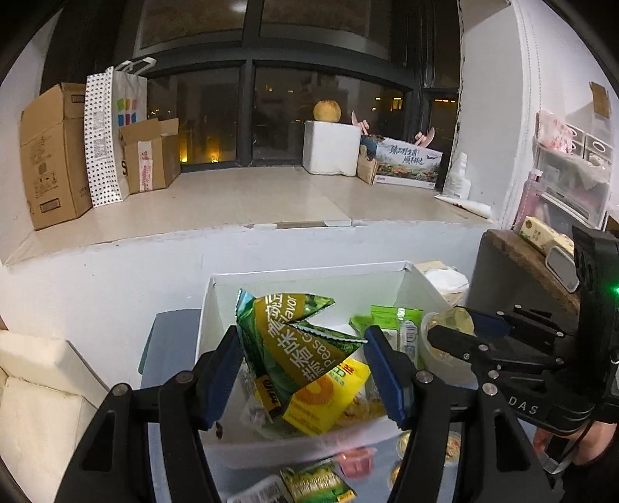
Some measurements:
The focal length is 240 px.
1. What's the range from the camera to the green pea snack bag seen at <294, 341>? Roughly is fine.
roughly 10 centimetres
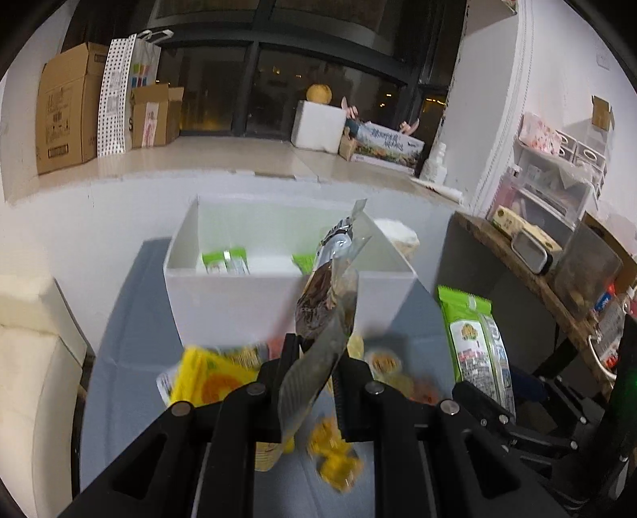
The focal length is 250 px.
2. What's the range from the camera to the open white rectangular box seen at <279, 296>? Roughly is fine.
roughly 25 centimetres
